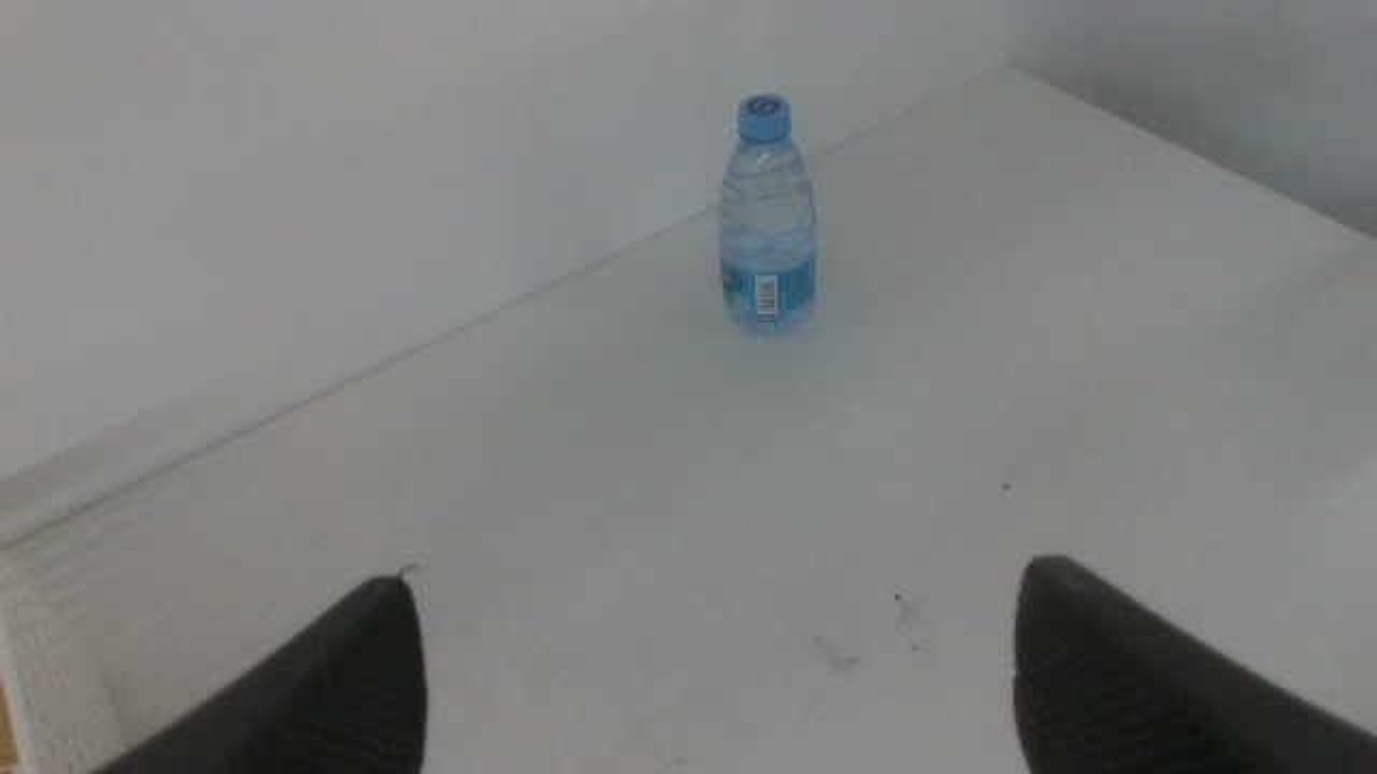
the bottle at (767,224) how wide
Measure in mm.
61

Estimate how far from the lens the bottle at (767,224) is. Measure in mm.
615

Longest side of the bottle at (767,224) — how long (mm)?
164

